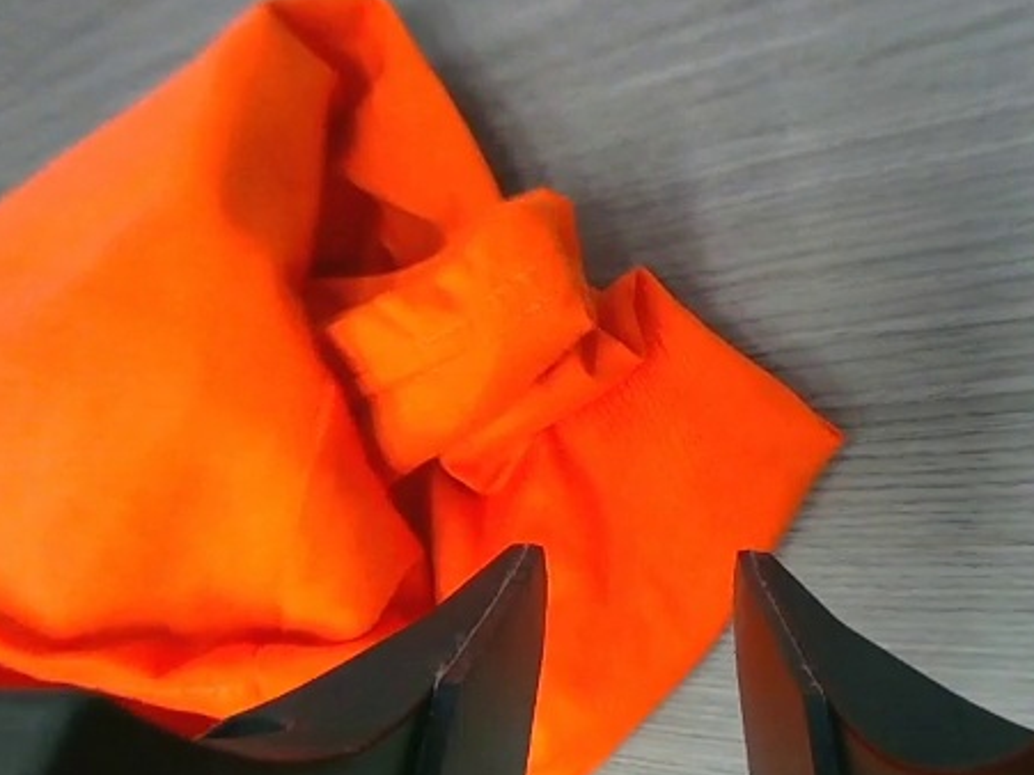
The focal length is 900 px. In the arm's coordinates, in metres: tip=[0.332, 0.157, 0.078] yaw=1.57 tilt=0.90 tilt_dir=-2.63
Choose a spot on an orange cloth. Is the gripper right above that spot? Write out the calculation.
Orange cloth: pixel (257, 372)
Going straight down, the gripper lands at: (765, 516)
Error right in the image ≈ -0.084 m
Error up in the image ≈ 0.030 m
Image right, in the arm's axes = (cos(yaw), sin(yaw)) = (cos(1.57), sin(1.57)) = (0.001, 1.000)
Image up, in the arm's axes = (-sin(yaw), cos(yaw)) = (-1.000, 0.001)
Move = error right * image right + error up * image up = -0.084 * (0.001, 1.000) + 0.030 * (-1.000, 0.001) = (-0.030, -0.084) m
Goal = tip + move = (0.332, 0.157) + (-0.030, -0.084) = (0.302, 0.073) m
Distance to move = sqrt((-0.030)^2 + (-0.084)^2) = 0.089 m
Lined up (within 0.02 m)? 0.089 >= 0.02, so no
